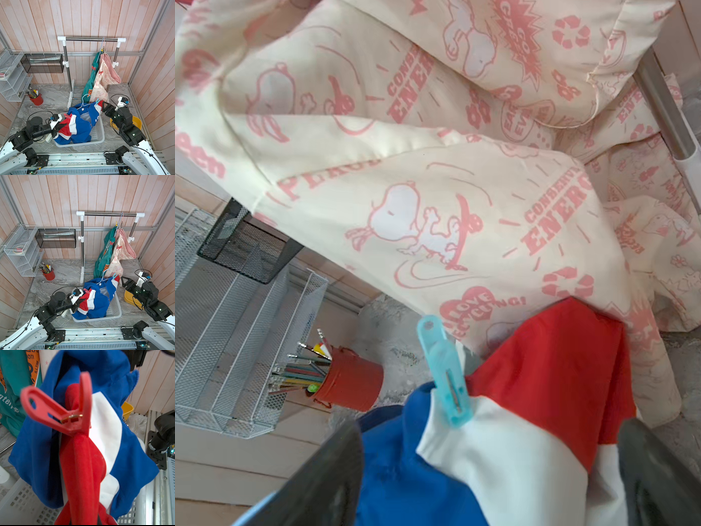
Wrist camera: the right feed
The point at (566, 337) has a depth from the camera of 17.2 centimeters.
Comparing the point at (414, 14) with the point at (500, 427), the nearer to the camera is the point at (500, 427).
The range from the camera to the point at (417, 89) is 23.3 centimeters.
From where the picture was taken, the point at (291, 173) is about 16.8 centimeters away.
The point at (291, 173) and the point at (506, 358) are 13.4 centimeters apart.
Measured from the camera, the point at (506, 358) is 18.0 centimeters away.
The point at (232, 422) sits 75.1 centimeters from the camera.
